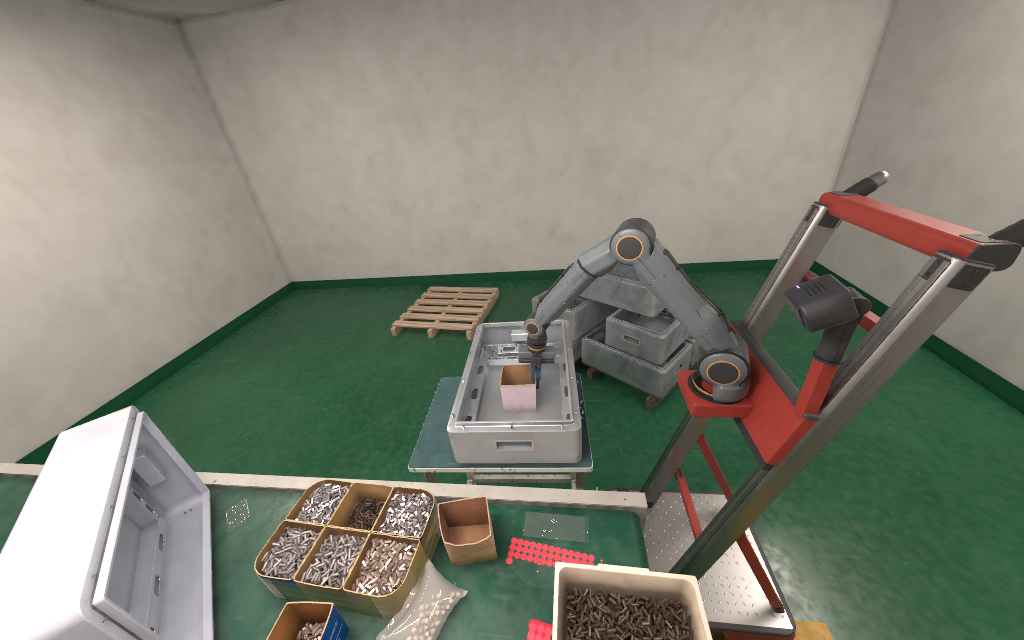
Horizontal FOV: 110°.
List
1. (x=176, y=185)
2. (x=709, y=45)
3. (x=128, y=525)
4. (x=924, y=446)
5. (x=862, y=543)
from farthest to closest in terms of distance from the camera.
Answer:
(x=176, y=185), (x=709, y=45), (x=924, y=446), (x=862, y=543), (x=128, y=525)

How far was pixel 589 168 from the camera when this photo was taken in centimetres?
374.5

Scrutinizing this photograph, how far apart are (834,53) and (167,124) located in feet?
19.699

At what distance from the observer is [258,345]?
372.0 cm

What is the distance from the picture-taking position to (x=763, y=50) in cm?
310.8

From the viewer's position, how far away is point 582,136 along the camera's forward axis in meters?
3.604

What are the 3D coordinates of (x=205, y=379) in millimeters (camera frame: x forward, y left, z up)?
(3277, 2774, -539)

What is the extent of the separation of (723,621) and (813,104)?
13.434 ft

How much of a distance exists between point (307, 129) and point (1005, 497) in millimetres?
5800

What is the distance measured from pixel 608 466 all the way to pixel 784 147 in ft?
11.454

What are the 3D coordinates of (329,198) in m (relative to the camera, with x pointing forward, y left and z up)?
(4.245, 2.140, 1.425)

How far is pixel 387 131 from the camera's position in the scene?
3798 mm

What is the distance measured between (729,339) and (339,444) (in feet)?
7.919

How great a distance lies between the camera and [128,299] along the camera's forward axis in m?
3.080

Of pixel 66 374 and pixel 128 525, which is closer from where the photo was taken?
pixel 128 525

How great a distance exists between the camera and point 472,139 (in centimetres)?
373.8

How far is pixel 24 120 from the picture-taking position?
2.512 m

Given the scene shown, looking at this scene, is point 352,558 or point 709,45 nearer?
point 352,558

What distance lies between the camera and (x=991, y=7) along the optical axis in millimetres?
2218

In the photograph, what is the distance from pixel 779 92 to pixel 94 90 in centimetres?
574.2

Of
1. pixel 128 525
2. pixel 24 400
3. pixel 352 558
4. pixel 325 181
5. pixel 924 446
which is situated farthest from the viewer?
pixel 325 181

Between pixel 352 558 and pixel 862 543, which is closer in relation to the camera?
pixel 352 558

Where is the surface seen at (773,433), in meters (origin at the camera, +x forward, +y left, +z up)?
(0.907, -0.655, -0.284)
